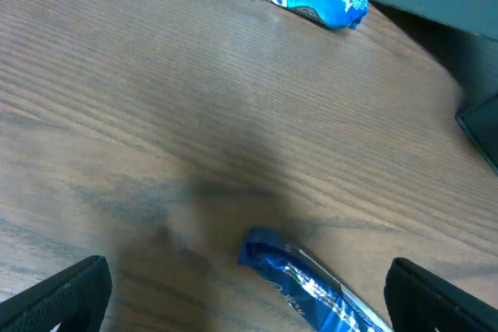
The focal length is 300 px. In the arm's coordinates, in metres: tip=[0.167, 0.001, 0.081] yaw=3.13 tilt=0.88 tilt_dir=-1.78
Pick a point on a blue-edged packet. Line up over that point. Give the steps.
Blue-edged packet: at (332, 309)
Where the gripper would land: (204, 282)
Gap right in the picture ≈ 0.076 m
Gap up in the picture ≈ -0.014 m
Picture right, in the arm's axes = (cos(yaw), sin(yaw)) = (cos(3.13), sin(3.13)) = (-1.000, 0.012)
Picture up, in the arm's axes = (-sin(yaw), cos(yaw)) = (-0.012, -1.000)
Move = gap right · picture right + gap up · picture up = 0.076 · (-1.000, 0.012) + (-0.014) · (-0.012, -1.000) = (-0.076, 0.015) m
Goal = tip + move = (0.167, 0.001) + (-0.076, 0.015) = (0.091, 0.016) m
Length of the move = √((-0.076)² + 0.015²) = 0.077 m
Already lined up (within 0.02 m)? 0.077 ≥ 0.02, so no
